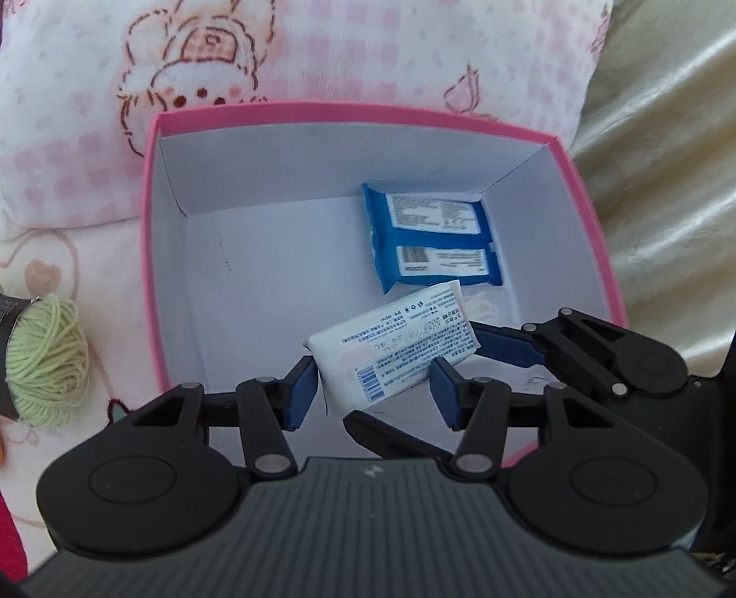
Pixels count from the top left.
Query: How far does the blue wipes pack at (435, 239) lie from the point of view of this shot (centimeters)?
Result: 27
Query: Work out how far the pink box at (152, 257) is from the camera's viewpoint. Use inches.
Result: 4
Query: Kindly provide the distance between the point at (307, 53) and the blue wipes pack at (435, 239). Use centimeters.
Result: 17
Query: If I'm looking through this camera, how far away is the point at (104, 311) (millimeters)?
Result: 177
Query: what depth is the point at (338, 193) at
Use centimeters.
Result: 26
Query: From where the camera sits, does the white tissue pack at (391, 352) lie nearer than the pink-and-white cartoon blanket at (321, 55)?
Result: yes
